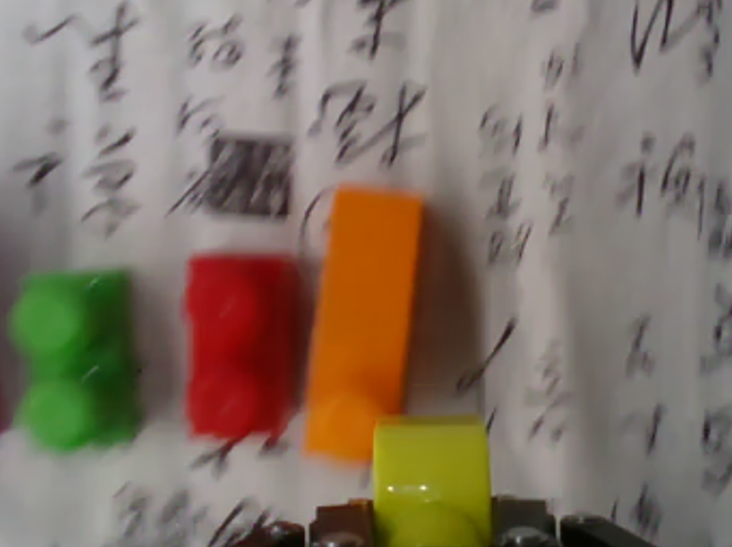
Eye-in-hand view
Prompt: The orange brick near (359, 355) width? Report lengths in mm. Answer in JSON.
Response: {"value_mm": 30}

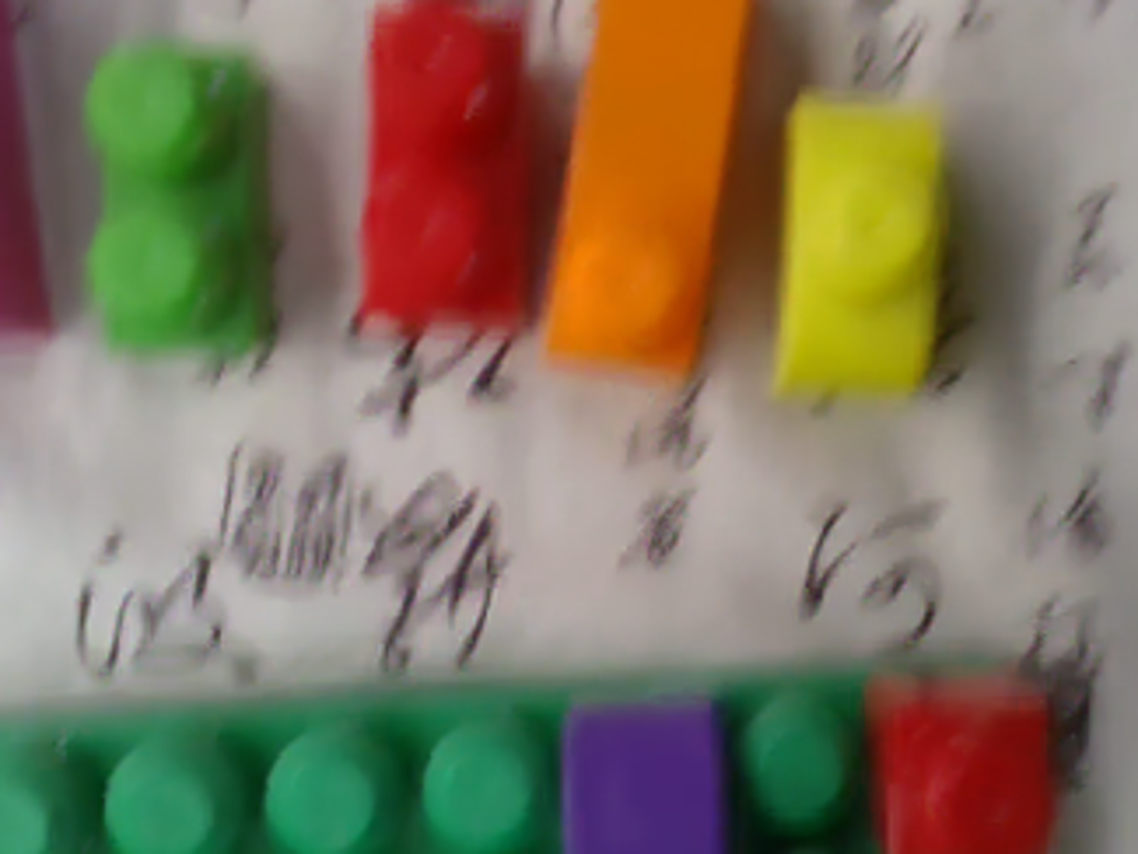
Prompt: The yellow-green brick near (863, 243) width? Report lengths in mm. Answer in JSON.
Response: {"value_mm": 31}

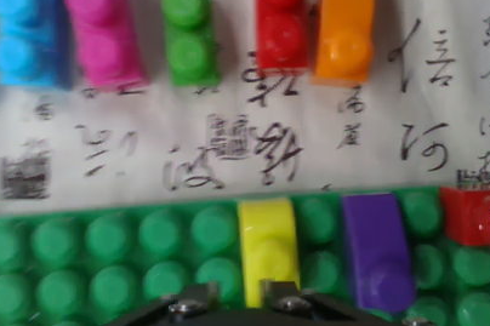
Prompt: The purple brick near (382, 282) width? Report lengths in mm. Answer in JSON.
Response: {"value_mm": 35}

